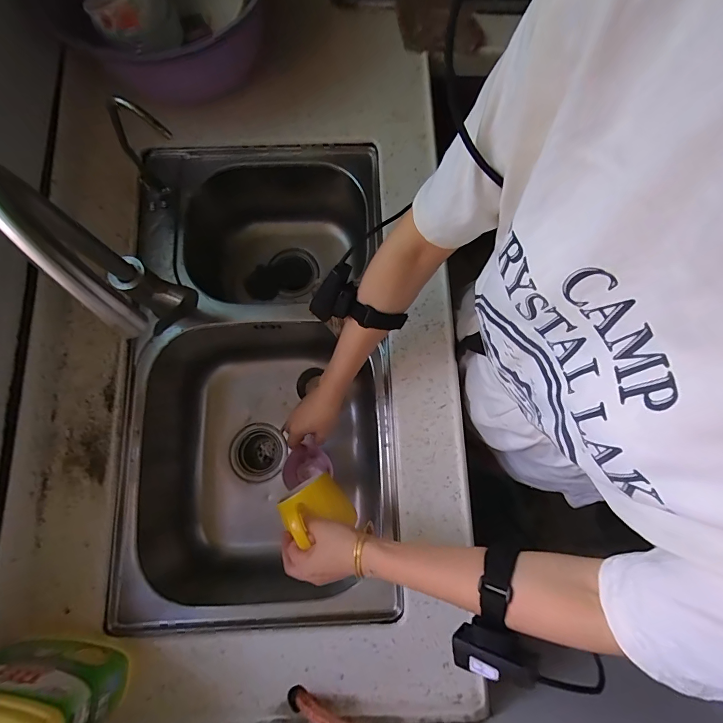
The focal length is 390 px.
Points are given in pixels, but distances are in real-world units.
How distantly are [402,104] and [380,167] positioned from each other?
0.380 feet

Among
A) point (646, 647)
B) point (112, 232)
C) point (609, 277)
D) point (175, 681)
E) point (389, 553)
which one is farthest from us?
point (112, 232)

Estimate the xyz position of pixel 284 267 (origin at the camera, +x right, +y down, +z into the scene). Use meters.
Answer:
(-0.161, -0.197, 0.811)

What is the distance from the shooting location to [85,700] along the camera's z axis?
371 millimetres

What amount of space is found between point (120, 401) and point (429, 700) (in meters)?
0.57

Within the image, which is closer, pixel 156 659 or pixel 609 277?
pixel 609 277

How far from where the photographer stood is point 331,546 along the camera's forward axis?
0.43 m

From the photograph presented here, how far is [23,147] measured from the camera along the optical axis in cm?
67.7

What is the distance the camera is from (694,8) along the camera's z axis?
0.529 ft

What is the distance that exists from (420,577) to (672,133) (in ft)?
1.25

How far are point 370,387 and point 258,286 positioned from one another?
12.27 inches

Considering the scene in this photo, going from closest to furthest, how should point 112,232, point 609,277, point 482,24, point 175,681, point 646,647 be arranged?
point 609,277
point 646,647
point 175,681
point 112,232
point 482,24

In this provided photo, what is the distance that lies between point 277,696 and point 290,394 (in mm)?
453

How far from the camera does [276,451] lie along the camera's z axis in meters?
0.78

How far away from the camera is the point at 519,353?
1.066ft

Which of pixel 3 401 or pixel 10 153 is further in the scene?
pixel 10 153

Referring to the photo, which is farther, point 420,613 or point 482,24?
point 482,24

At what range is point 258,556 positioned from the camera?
659 mm

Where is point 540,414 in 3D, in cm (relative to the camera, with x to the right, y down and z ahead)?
(15.5, 4.5, 33.5)

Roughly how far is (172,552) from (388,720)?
0.38m

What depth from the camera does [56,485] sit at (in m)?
0.52

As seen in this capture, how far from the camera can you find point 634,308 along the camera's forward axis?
221mm

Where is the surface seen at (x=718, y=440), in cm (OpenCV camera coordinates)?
(17.3, 3.8, 18.8)
